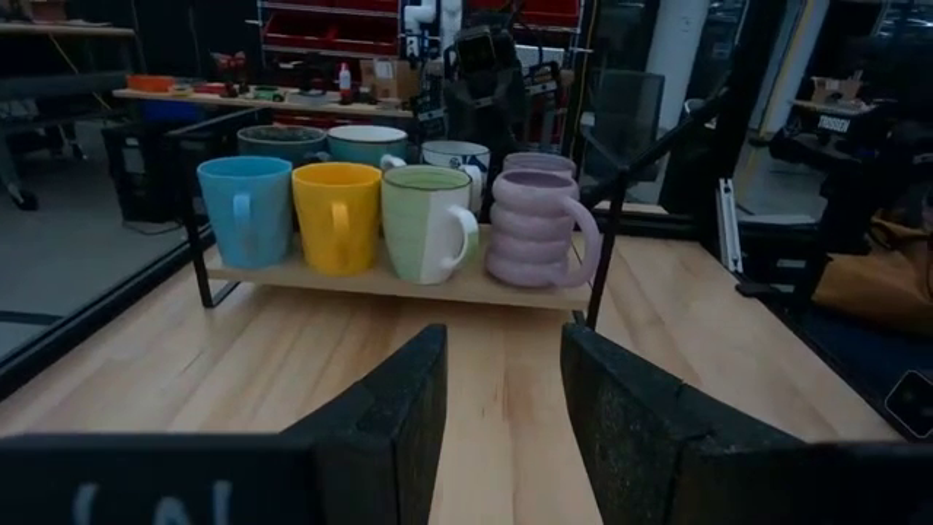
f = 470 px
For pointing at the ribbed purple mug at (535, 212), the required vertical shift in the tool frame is down.
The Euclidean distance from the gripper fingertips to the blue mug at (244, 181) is 404 millimeters.
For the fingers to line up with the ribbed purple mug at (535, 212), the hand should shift 50 millimeters right.
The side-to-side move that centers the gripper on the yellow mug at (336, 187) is 134 millimeters left.
